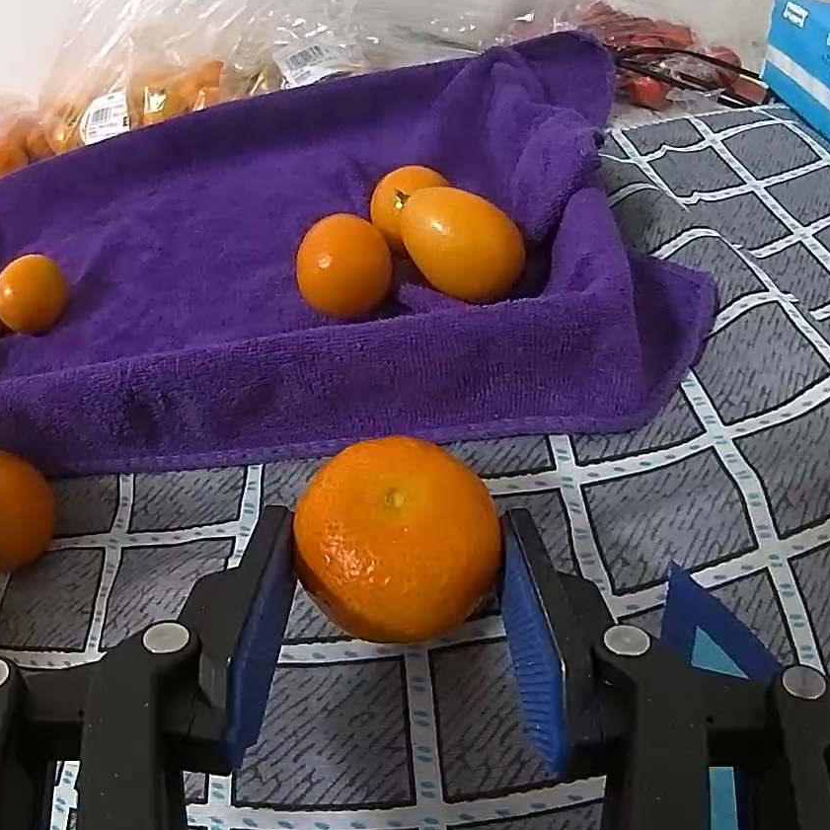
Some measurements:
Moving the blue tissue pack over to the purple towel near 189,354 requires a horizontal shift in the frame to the left.
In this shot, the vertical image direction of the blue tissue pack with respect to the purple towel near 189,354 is up.
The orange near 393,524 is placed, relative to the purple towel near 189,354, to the right in this shot.
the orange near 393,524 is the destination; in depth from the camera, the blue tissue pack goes closer
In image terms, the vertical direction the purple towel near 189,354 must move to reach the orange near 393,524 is down.
